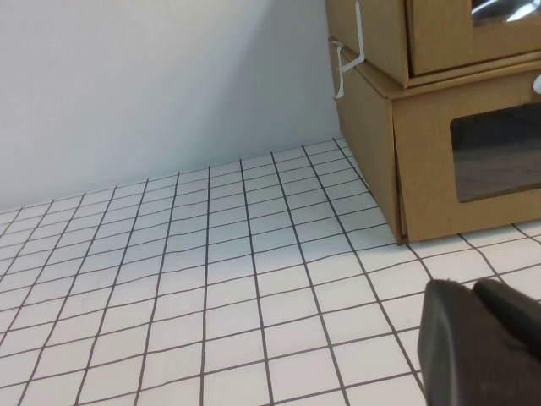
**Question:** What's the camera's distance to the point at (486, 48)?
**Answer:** The camera depth at the point at (486, 48) is 41.0 centimeters.

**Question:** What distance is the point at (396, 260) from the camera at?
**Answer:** The point at (396, 260) sits 46.4 centimeters from the camera.

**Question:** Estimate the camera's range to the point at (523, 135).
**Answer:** Seen from the camera, the point at (523, 135) lies at a depth of 45.1 centimeters.

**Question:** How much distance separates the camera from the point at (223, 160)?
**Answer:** The depth of the point at (223, 160) is 78.6 centimeters.

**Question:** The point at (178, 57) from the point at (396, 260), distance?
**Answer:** From the point at (178, 57) to the point at (396, 260) it is 42.7 centimeters.

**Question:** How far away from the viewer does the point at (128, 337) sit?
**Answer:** The range from the camera to the point at (128, 337) is 44.7 centimeters.

